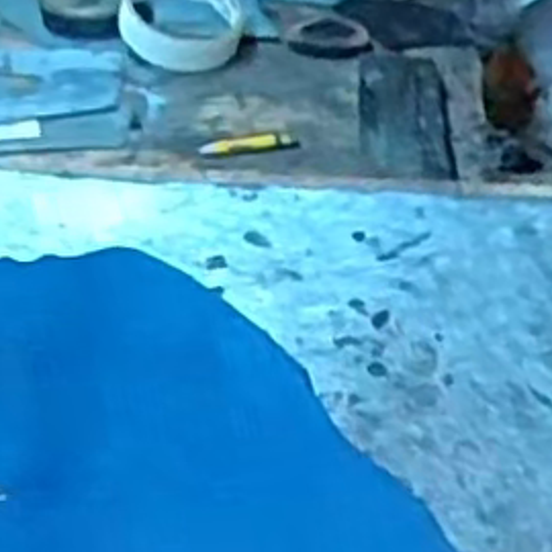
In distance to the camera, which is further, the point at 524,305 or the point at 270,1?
the point at 270,1

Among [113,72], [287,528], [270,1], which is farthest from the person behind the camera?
[270,1]

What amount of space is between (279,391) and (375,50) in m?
0.357

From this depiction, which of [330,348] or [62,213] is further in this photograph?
[62,213]

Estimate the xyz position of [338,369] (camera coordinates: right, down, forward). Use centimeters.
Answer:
(2.9, 4.3, 57.7)

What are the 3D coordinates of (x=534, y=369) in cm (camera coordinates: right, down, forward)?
(11.6, 4.2, 57.1)

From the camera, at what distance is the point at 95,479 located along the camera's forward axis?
51.6cm

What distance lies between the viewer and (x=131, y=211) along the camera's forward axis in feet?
2.177

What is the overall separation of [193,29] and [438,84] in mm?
175

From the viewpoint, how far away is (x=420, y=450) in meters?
0.539

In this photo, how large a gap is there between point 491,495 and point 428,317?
107 mm

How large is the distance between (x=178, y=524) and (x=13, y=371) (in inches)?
4.43

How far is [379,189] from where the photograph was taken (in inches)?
26.70

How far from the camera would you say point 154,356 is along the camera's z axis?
567 millimetres

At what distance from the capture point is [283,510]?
51.5 cm

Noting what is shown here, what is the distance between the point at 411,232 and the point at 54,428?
0.221m

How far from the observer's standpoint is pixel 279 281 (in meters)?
0.624

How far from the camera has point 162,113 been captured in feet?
2.597

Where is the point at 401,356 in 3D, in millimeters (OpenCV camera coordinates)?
(58, 37, 583)

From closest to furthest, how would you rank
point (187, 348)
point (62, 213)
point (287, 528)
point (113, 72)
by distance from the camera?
point (287, 528)
point (187, 348)
point (62, 213)
point (113, 72)

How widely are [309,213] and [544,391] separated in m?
0.166

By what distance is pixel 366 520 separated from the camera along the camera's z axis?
1.681 ft

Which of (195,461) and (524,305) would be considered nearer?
(195,461)
